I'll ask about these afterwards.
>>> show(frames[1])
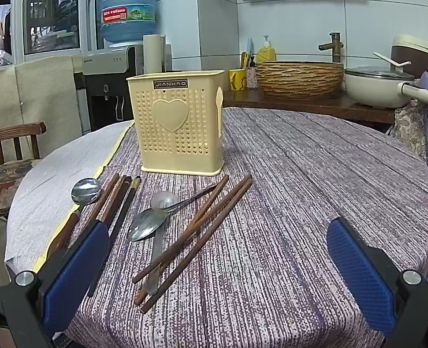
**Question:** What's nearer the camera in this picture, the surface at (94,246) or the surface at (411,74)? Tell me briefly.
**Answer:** Looks like the surface at (94,246).

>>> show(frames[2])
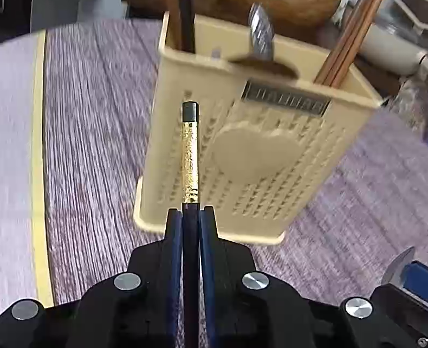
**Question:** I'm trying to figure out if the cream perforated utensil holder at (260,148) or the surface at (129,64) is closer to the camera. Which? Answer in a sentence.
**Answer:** The closer one is the cream perforated utensil holder at (260,148).

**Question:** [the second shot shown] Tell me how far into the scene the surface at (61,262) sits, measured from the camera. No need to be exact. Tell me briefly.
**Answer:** 8 inches from the camera.

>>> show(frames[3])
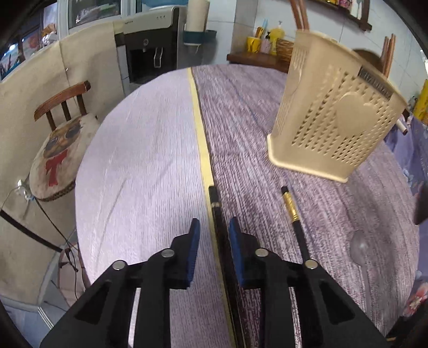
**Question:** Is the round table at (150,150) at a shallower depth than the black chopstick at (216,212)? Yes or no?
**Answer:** no

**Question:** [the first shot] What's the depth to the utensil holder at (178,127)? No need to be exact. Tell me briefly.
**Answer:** Depth: 15 inches.

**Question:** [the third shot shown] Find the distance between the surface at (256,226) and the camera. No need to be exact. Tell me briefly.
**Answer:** 6 inches.

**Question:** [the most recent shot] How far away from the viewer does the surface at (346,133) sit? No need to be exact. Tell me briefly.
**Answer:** Approximately 5 inches.

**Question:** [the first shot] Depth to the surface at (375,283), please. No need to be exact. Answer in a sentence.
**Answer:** The depth is 3 inches.

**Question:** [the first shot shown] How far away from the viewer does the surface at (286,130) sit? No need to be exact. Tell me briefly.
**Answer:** Approximately 24 inches.

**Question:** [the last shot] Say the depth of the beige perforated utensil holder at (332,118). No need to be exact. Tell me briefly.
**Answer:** Roughly 5 inches.

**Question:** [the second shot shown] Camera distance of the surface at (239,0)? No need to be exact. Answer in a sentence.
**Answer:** It's roughly 31 inches from the lens.

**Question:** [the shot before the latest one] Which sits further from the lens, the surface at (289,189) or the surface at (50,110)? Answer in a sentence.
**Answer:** The surface at (50,110) is farther.

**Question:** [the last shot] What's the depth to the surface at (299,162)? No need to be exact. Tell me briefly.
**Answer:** Estimated at 7 inches.

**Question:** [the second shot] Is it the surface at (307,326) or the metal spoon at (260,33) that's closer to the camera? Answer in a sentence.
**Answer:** It looks like the surface at (307,326) is nearer.

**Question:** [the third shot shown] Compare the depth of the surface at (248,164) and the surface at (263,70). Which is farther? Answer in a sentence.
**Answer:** The surface at (263,70) is deeper.

